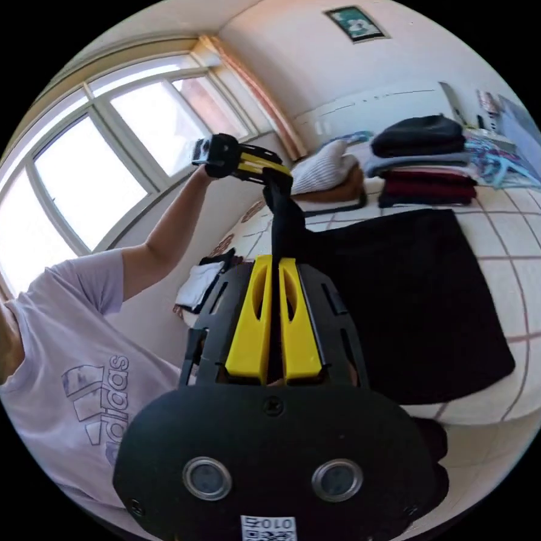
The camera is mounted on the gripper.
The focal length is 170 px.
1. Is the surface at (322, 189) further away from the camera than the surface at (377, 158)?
Yes.
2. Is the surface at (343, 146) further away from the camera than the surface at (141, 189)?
No.
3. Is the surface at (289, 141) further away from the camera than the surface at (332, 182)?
Yes.
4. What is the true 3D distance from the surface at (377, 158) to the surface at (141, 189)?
56.2 inches.
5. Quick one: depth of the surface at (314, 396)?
1.7 inches.
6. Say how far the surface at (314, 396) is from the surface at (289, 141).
88.9 inches.
